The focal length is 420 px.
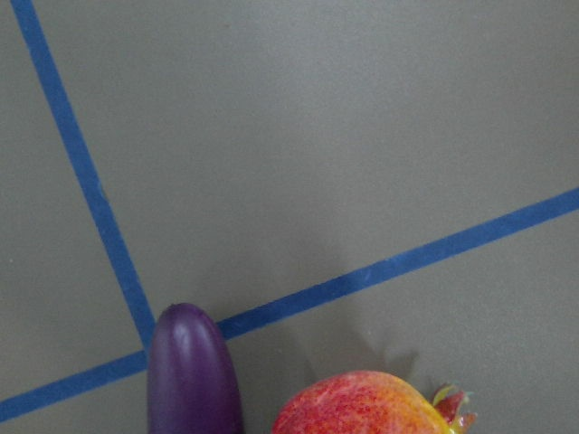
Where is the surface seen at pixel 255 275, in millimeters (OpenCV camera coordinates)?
(-17, 30, 208)

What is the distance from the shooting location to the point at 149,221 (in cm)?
20.9

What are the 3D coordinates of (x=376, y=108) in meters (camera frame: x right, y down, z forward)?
(0.043, -0.053, 0.207)

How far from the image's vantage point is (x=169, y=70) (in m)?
0.209

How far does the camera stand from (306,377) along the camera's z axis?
207 mm

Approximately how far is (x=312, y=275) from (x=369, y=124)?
3.16 inches

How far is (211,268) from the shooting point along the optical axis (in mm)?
208

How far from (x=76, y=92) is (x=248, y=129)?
0.292 feet

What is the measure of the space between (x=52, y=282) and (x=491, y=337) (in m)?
0.221

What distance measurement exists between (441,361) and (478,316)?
28mm

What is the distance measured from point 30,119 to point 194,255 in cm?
10.8

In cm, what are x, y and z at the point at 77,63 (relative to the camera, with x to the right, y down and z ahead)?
(-10.7, -7.7, 21.0)

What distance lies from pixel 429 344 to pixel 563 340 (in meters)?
0.066

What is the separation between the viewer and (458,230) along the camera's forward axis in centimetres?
20.6

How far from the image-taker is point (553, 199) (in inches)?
8.04

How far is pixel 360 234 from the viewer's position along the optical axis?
0.678 ft

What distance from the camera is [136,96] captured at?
0.686 ft

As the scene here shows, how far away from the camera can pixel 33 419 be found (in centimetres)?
20.9
